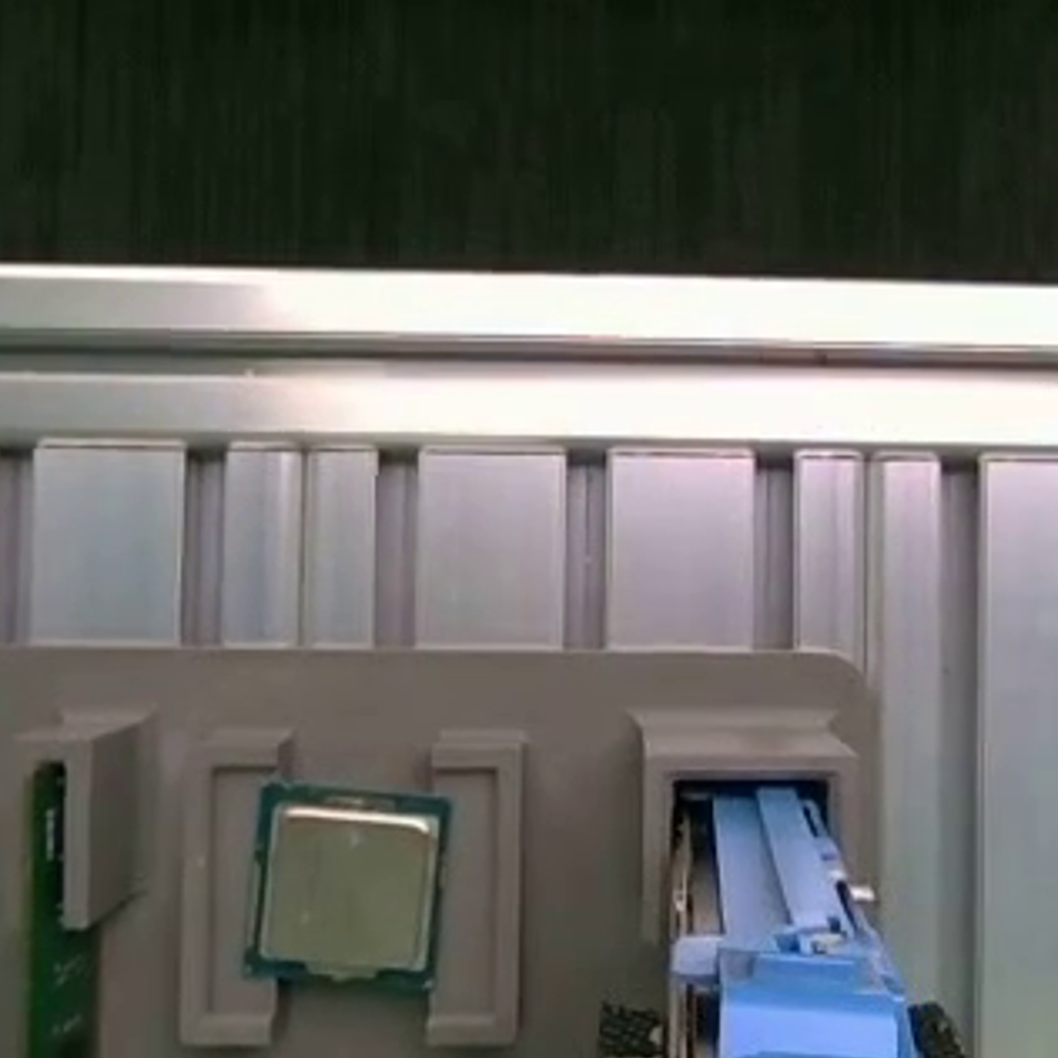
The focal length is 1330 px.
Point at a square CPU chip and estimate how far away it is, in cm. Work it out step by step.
Location: (346, 858)
Opposite edges: (338, 977), (355, 791)
Size in pixels = √((355 - 338)² + (977 - 791)²) = 187 px
Actual size ≈ 3.6 cm
Depth = focal length × actual size / size in pixels = 1330 × 3.6 / 187 = 25.6 cm
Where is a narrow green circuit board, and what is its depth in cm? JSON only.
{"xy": [61, 959], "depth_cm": 24.7}
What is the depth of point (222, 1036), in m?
0.253
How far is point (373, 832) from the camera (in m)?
0.254
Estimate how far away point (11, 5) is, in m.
1.095
